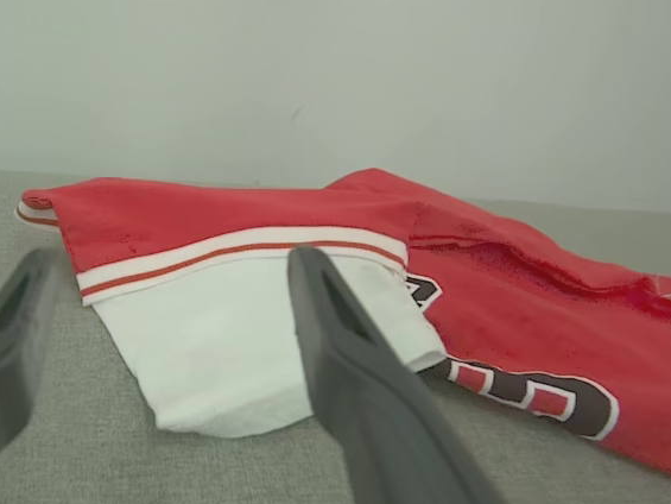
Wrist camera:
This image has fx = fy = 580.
(1) Distance, pixel x=78, y=100 to pixel x=518, y=314 in centimeters? Tell me briefly.
Solution: The distance is about 45.2 cm.
(2) What depth does the camera see pixel x=78, y=100 at in centimeters? Tell me briefly.
Solution: Depth: 54.7 cm.
(3) What's the as-the-crow-flies distance from pixel x=276, y=238 to pixel x=263, y=313 in centimeters? Tell me briefly.
Solution: approx 4.2 cm
(4) Tell me the distance between the camera and pixel x=518, y=314. (Unit: centimeters) Tell me briefly.
Solution: Its depth is about 30.7 cm.
(5) Judge whether pixel x=263, y=313 lies more than 10 cm away from the camera.
Solution: Yes.
(6) Estimate the true distance between pixel x=190, y=12 and pixel x=412, y=306. (Unit: centimeters) Tell me briefly.
Solution: approx 40.9 cm
